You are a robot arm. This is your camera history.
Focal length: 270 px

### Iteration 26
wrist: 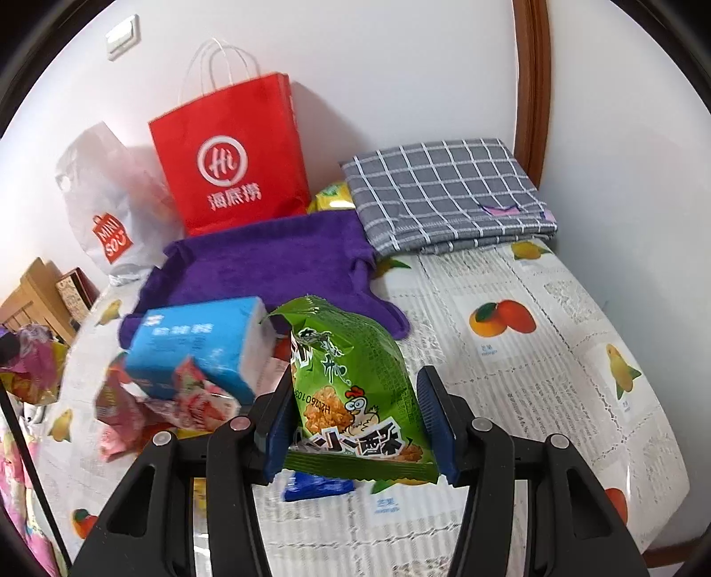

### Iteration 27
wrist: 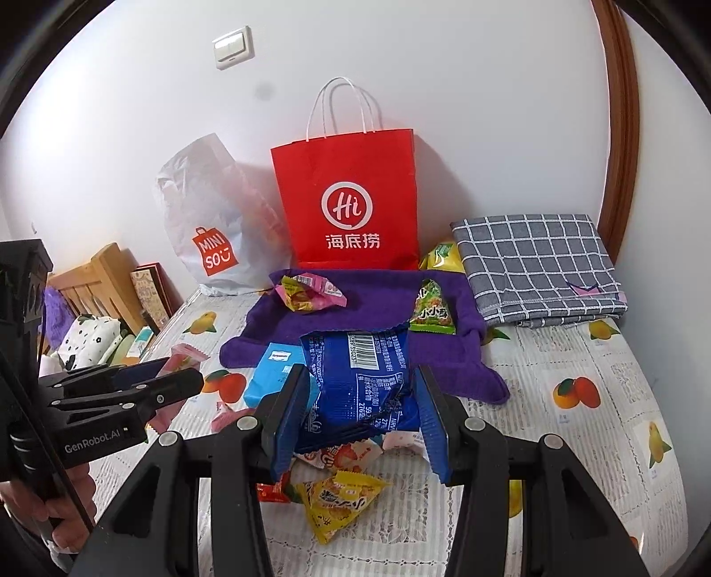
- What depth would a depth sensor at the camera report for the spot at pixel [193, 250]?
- Around 48.2 cm.
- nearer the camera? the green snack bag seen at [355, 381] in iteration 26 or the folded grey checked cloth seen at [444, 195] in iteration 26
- The green snack bag.
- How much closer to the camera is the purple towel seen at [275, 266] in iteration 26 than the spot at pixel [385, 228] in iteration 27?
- 6.4 cm.
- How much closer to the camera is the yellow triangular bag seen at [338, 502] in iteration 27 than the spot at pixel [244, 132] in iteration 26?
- 13.7 cm.
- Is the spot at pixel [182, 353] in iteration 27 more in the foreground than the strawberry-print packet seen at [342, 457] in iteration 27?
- Yes.
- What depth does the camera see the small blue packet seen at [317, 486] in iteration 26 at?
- Around 15.6 cm.
